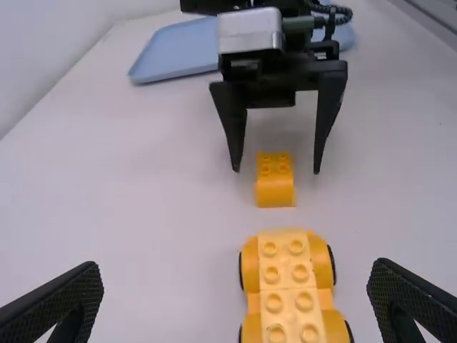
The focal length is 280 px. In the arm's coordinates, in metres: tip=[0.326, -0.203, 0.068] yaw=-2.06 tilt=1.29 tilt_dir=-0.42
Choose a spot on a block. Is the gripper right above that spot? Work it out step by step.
Block: at (275, 179)
Where the gripper would land: (267, 337)
Offset right in the image ≈ 0.016 m
Offset up in the image ≈ 0.123 m
Image right, in the arm's axes = (cos(yaw), sin(yaw)) = (cos(-2.06), sin(-2.06)) = (-0.470, -0.883)
Image up, in the arm's axes = (-sin(yaw), cos(yaw)) = (0.883, -0.470)
Move = offset right * image right + offset up * image up = 0.016 * (-0.470, -0.883) + 0.123 * (0.883, -0.470) = (0.101, -0.072) m
Target = tip + move = (0.326, -0.203) + (0.101, -0.072) = (0.427, -0.275) m
Length of the move = sqrt(0.101^2 + (-0.072)^2) = 0.124 m
Lined up (within 0.02 m)? 0.124 >= 0.02, so no
